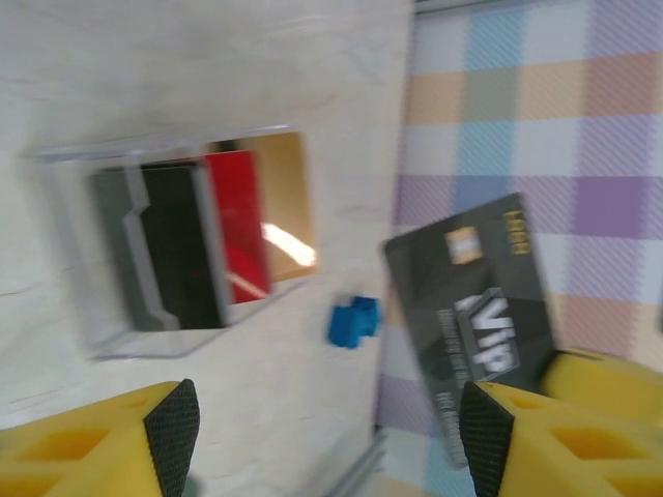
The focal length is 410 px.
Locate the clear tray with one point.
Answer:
(71, 259)

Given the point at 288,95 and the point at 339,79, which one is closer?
the point at 288,95

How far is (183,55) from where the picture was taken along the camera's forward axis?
24.4 centimetres

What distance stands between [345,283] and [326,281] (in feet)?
0.179

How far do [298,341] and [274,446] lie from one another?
99 millimetres

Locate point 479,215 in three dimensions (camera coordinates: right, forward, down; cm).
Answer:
(5.0, 13.1, -1.1)

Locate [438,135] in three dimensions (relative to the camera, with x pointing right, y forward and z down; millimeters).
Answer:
(193, 691, -195)

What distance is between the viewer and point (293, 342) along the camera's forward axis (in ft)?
1.290

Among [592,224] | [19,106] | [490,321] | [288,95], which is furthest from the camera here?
[592,224]

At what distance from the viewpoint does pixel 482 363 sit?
0.136 meters

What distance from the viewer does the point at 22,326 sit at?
17.7cm

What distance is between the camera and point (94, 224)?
7.97 inches

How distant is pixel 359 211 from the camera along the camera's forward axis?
518 mm

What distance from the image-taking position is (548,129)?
0.621m

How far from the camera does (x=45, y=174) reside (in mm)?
180

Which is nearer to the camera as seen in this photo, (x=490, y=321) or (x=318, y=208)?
(x=490, y=321)

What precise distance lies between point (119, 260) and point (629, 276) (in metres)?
0.645

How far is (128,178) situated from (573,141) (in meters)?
0.639
